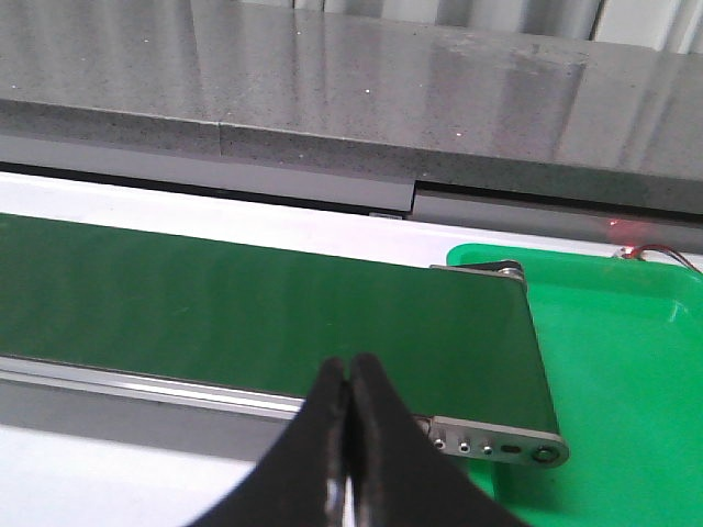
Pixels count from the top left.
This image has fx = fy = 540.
What's the distance from my viewpoint to the spot at pixel <526, 392>?
Answer: 0.342m
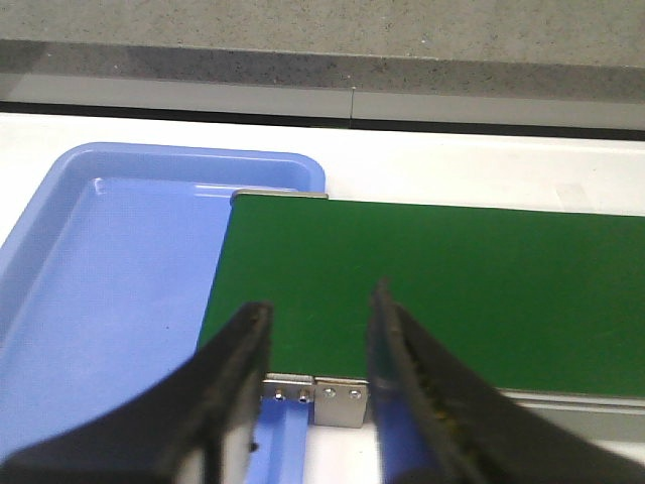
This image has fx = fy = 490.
What's the distance from my viewpoint to the spot at pixel <125, 219>?
Answer: 0.468m
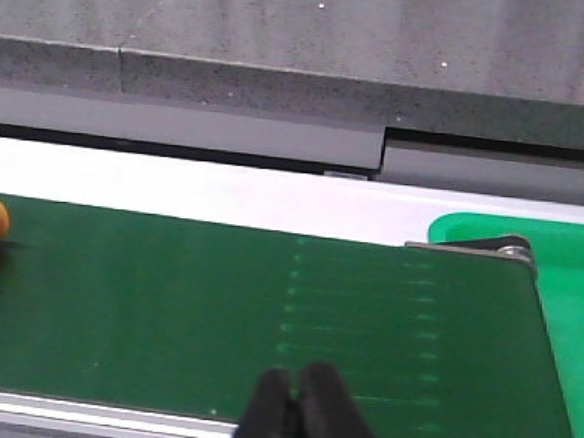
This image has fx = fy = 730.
What's the distance from my viewpoint to the spot at pixel <362, 344>?
Answer: 0.373m
